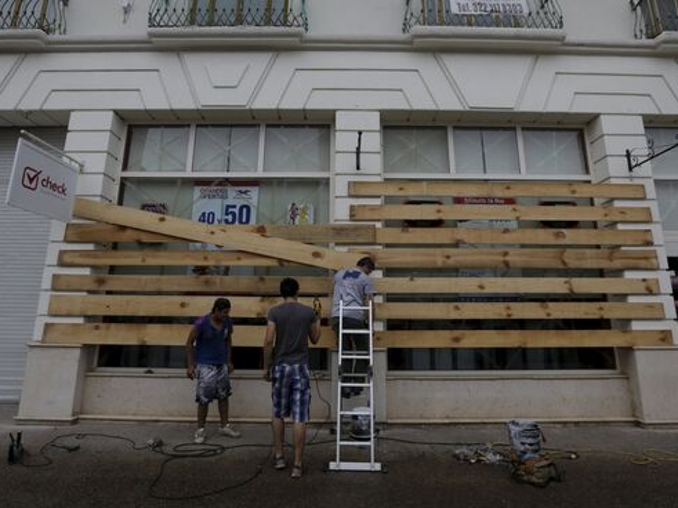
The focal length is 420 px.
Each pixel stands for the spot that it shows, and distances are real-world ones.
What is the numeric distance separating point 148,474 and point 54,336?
3.32 metres

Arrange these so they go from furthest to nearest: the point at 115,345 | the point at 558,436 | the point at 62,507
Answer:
the point at 115,345 → the point at 558,436 → the point at 62,507

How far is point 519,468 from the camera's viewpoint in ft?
13.8

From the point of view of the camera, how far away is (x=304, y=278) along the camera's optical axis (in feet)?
21.2

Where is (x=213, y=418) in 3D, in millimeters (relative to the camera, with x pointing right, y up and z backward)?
(-1882, -2468, -6220)

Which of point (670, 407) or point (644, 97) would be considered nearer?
point (670, 407)

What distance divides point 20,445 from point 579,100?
31.6ft

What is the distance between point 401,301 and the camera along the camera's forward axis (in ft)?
22.5

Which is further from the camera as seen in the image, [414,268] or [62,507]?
[414,268]

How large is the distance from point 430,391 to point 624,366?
3.20 m

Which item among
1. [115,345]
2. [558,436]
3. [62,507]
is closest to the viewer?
[62,507]

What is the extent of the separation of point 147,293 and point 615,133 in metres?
8.42

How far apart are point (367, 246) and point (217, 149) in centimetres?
337

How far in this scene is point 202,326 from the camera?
5.56 metres

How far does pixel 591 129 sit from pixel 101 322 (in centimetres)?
908

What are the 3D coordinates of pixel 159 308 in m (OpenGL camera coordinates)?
(-2.79, -0.85, -6.46)

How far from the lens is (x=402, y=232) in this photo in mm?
6671

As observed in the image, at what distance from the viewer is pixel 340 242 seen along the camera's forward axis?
6.57 metres

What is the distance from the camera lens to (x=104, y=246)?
6.99m

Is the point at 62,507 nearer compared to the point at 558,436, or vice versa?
the point at 62,507

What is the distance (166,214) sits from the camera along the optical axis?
7.26 metres

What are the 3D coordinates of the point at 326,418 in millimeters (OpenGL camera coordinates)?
(-185, -2428, -6110)

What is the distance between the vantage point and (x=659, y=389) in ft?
20.6
